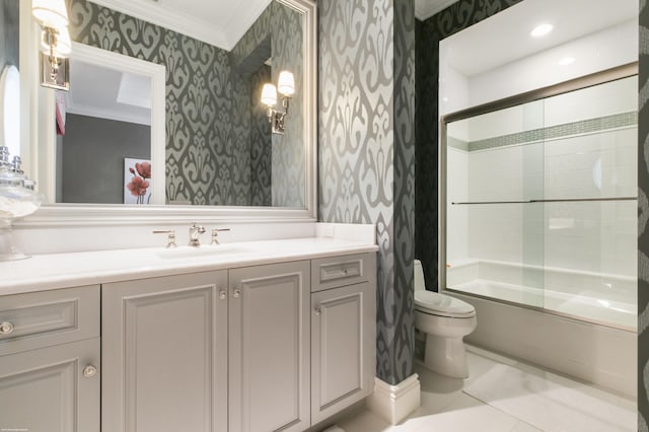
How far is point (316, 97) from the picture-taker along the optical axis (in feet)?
6.28

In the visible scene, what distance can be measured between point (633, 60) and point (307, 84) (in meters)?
2.32

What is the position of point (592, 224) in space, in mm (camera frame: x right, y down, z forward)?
(2184, 70, 2369)

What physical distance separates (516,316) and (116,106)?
109 inches

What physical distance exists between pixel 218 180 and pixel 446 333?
1.63 meters

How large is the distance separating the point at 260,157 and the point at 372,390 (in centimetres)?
143

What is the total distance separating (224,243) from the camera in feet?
5.12

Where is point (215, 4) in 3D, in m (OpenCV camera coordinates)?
(-0.59, -1.14, 1.57)

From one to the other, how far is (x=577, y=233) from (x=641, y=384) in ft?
7.61

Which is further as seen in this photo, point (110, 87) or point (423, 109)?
point (423, 109)

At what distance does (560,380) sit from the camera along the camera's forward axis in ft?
5.91

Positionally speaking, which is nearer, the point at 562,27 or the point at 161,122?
the point at 161,122

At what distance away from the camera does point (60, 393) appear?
75cm

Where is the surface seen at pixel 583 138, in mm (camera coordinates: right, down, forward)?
(2152, -644, 2416)

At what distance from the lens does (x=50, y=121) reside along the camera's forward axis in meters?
1.19

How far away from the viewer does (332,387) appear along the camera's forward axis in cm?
132

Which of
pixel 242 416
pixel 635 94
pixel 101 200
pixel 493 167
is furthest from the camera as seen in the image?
pixel 493 167

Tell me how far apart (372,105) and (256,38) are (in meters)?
0.83

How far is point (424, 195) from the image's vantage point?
8.30 ft

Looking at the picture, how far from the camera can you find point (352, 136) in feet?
5.51

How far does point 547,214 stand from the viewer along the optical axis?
252cm

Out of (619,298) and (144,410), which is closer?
(144,410)

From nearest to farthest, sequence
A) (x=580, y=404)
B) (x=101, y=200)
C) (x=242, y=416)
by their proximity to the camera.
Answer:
(x=242, y=416), (x=101, y=200), (x=580, y=404)
